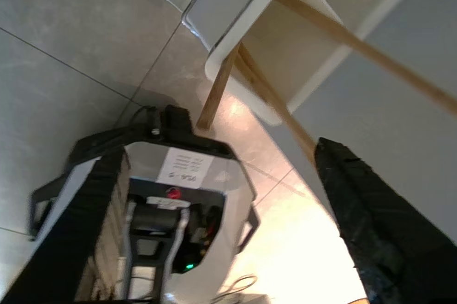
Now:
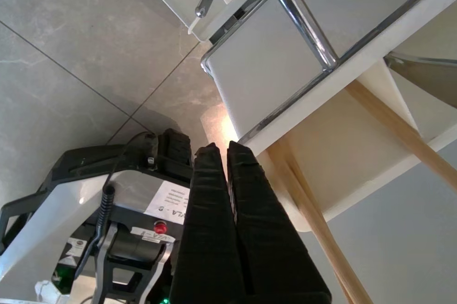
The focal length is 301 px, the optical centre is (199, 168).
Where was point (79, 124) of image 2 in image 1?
[85, 114]
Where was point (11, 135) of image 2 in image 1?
[26, 134]
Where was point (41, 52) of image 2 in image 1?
[41, 51]
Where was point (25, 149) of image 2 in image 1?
[39, 145]
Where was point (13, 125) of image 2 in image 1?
[25, 123]
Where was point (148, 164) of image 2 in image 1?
[153, 135]
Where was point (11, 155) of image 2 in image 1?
[28, 153]
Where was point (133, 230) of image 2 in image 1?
[149, 200]
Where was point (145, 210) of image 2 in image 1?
[157, 179]
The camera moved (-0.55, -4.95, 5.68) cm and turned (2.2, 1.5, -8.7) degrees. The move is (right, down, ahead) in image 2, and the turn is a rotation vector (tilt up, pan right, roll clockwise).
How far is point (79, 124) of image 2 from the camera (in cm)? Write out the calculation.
In image 1: (85, 114)
Lens distortion: small
Corrected for the turn = (85, 114) rotated by (-2.2, -1.5, 8.7) degrees = (85, 108)
Parallax in y = 108 - 124 = -16 px
Pixels from centre = 108 - 168 = -60 px
Depth = (focal length * move down - pixels from centre * move ahead) / parallax = (301 * (-4.95) - (-60) * 5.68) / (-16) = (-1489.95 - (-340.8)) / (-16) = -1149.15 / (-16) = 71.8 cm
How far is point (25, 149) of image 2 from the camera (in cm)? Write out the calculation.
In image 1: (39, 145)
Lens distortion: small
Corrected for the turn = (39, 145) rotated by (-2.2, -1.5, 8.7) degrees = (34, 132)
Parallax in y = 132 - 149 = -17 px
Pixels from centre = 132 - 168 = -36 px
Depth = (focal length * move down - pixels from centre * move ahead) / parallax = (301 * (-4.95) - (-36) * 5.68) / (-17) = (-1489.95 - (-204.48)) / (-17) = -1285.47 / (-17) = 75.6 cm
